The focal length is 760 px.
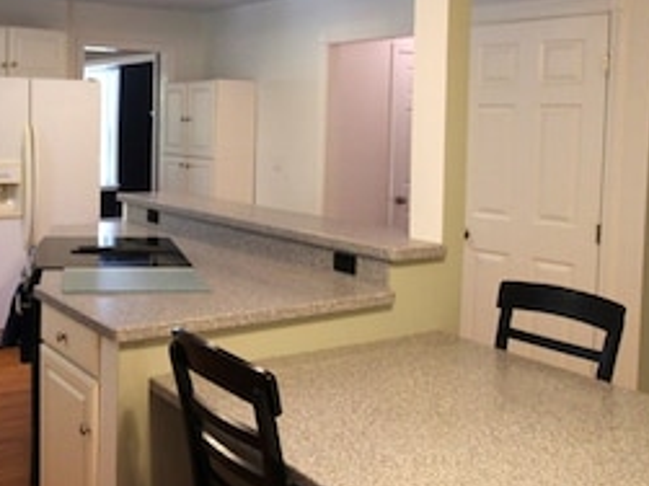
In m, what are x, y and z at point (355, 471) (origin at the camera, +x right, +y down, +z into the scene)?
(0.04, 0.44, 1.57)

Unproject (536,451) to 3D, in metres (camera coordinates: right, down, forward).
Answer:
(0.41, 0.42, 1.75)

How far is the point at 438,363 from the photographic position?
234 centimetres

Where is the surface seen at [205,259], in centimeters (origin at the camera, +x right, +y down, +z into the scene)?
(-48, 6, 293)

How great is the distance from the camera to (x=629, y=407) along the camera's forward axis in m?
2.06

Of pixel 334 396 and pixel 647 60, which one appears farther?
pixel 647 60

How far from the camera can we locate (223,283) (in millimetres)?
2529

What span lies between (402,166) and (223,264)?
312 centimetres

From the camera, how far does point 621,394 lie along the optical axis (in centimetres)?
216

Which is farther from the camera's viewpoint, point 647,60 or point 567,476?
point 647,60

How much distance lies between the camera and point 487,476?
1.61 m

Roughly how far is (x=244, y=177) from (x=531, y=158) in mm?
2353

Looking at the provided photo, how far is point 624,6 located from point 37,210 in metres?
3.26

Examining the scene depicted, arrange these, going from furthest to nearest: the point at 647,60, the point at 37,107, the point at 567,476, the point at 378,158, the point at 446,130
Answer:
the point at 378,158
the point at 37,107
the point at 647,60
the point at 446,130
the point at 567,476

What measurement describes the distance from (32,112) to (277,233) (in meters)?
2.28

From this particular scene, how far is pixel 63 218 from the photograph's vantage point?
4.62 meters

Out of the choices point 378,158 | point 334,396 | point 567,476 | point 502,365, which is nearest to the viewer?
point 567,476

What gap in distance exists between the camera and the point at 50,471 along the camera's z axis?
2425 millimetres

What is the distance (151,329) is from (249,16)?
4.18 m

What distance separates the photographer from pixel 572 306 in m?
2.38

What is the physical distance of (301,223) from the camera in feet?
10.1

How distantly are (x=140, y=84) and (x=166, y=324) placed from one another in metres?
4.74

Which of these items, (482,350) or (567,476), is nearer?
(567,476)
